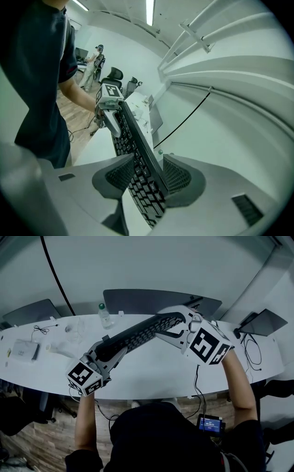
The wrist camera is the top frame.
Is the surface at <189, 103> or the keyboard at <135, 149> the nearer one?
the keyboard at <135, 149>
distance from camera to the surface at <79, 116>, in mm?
1268mm
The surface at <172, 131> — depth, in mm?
1079mm
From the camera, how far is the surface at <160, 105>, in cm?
209.7cm
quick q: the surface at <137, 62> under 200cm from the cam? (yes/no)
no
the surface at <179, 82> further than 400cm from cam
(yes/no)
no
